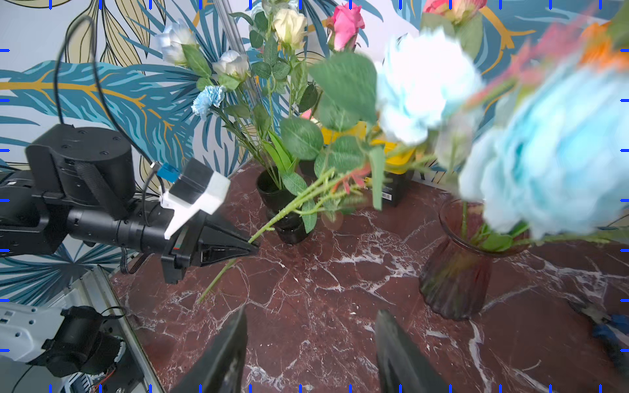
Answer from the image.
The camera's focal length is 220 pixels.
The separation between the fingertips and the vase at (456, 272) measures three hundred thirty-four millimetres.
